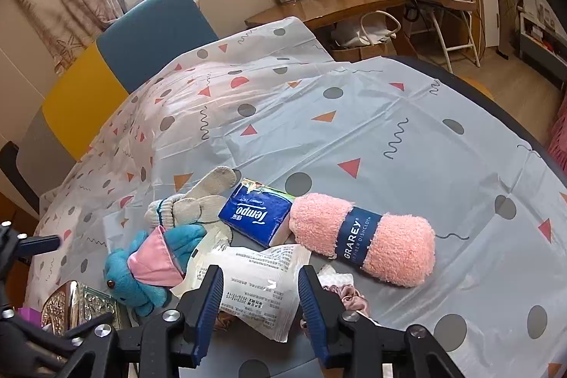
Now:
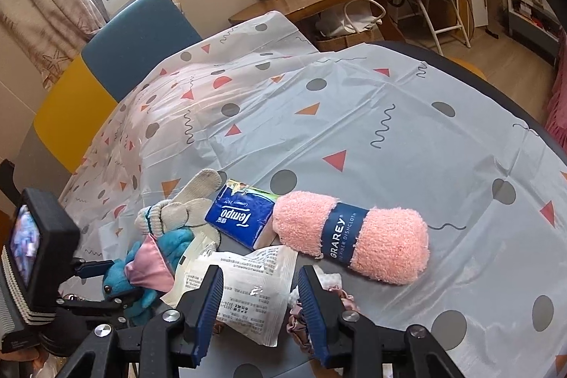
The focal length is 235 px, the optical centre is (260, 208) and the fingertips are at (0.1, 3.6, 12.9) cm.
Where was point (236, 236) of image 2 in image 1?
[251, 233]
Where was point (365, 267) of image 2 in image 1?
[377, 269]
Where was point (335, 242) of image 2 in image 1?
[350, 243]
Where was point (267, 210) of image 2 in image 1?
[284, 209]
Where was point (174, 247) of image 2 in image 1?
[186, 242]
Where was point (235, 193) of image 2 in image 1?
[251, 191]
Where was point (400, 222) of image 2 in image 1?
[411, 228]
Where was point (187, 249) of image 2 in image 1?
[199, 243]
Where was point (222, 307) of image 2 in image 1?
[233, 302]
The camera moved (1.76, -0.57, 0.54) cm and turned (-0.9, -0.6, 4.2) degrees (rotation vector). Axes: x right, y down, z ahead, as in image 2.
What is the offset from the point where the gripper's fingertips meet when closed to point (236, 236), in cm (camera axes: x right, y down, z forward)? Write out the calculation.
Same point in image 1: (251, 233)
Lens distortion: small
With the camera's turn undone = (251, 233) rotated by (0.9, 0.6, -4.2) degrees = (255, 230)
Disparity in x = 255 - 236 = 19 px
Pixels from centre = 255 - 260 = -5 px
Depth = (focal length * move right - pixels from centre * move ahead) / disparity = (235 * 1.76 - (-5) * 0.54) / 19 = (413.6 - (-2.7)) / 19 = 416.3 / 19 = 21.9 cm
Right of the camera = (x - centre x) * depth / focal length = (236 - 260) * 21.9 / 235 = -2.2 cm
Down from the camera = (y - centre y) * depth / focal length = (236 - 208) * 21.9 / 235 = 2.6 cm
Offset = (right, down, depth) - fingertips = (-2.2, 2.6, 21.9) - (0.1, 3.6, 12.9) = (-2.3, -1.0, 9.0) cm
Between the fingers? no
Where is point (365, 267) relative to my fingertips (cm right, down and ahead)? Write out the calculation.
Same point in image 1: (377, 269)
Lens distortion: too large to triangulate
Estimated depth ~ 15.0 cm
Right of the camera ~ 7.4 cm
Down from the camera ~ 4.2 cm
Offset = (right, down, depth) - fingertips = (7.4, 4.2, 15.0) - (0.1, 3.6, 12.9) = (7.3, 0.6, 2.1) cm
Between the fingers? no
